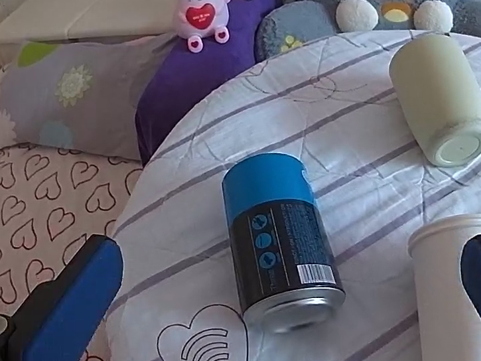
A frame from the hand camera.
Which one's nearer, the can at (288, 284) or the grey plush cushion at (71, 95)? That's the can.
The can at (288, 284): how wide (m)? The can at (288, 284): about 0.062 m.
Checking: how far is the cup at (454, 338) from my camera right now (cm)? 19.4 cm.
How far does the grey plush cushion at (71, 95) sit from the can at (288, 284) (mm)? 992 mm
